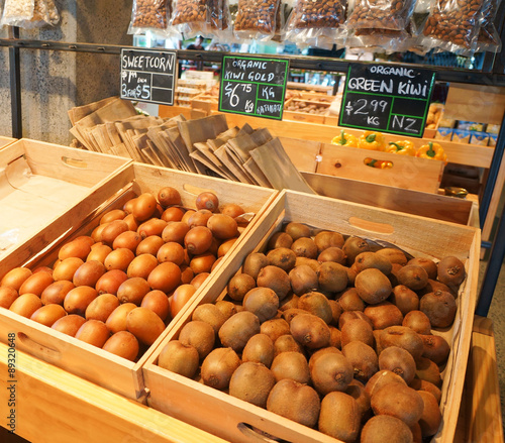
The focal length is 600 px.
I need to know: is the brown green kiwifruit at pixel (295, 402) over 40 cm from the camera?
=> yep
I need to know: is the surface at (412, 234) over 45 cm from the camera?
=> yep
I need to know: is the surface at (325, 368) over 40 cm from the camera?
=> yep
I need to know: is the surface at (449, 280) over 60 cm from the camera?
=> yep
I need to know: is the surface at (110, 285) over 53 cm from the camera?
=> yep
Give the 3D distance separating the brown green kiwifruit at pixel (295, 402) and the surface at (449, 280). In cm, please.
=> Just about 35.6 cm.
